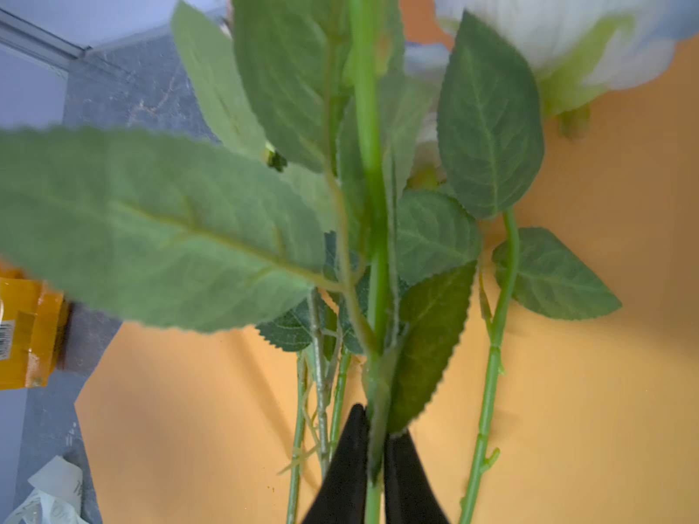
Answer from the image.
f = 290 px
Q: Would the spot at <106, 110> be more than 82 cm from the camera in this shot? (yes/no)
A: No
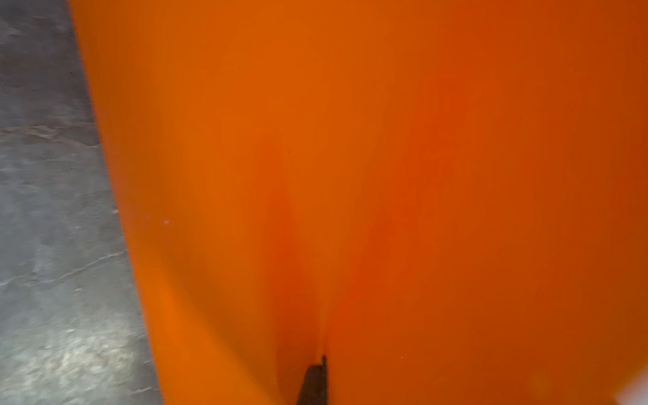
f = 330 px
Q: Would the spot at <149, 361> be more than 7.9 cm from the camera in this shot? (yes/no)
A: Yes
